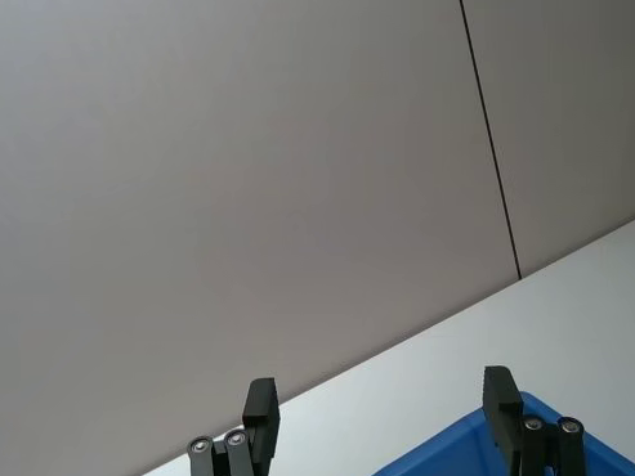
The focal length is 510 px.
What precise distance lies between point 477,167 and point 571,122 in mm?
156

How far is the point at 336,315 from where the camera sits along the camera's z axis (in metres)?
0.595

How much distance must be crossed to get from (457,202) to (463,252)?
66mm

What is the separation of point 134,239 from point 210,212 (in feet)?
0.251

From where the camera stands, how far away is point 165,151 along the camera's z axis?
49.8 centimetres

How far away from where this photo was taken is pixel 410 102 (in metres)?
0.569

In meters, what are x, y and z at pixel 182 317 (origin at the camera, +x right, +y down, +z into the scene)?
(-0.138, 0.081, 0.536)

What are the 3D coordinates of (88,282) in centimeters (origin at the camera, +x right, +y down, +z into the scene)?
(-21.8, 4.2, 50.0)

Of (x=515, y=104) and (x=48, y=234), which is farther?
(x=515, y=104)

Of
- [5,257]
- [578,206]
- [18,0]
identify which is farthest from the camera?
[578,206]

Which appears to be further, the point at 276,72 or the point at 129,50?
the point at 276,72

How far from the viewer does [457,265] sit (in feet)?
2.089

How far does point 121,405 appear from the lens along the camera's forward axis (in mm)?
534

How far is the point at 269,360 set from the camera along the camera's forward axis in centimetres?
57.8

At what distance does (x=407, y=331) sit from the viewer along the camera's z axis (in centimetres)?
63.0

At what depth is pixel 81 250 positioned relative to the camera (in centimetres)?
49.3

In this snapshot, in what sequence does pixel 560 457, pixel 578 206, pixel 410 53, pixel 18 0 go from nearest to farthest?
pixel 560 457 < pixel 18 0 < pixel 410 53 < pixel 578 206

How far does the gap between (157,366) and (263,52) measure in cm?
33.8

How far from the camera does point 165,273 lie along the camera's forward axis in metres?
0.522

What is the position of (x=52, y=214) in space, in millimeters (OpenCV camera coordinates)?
(-242, -22, 478)

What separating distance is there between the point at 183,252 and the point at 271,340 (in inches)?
5.46

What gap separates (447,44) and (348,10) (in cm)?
12.6

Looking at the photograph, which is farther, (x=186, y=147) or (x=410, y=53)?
(x=410, y=53)
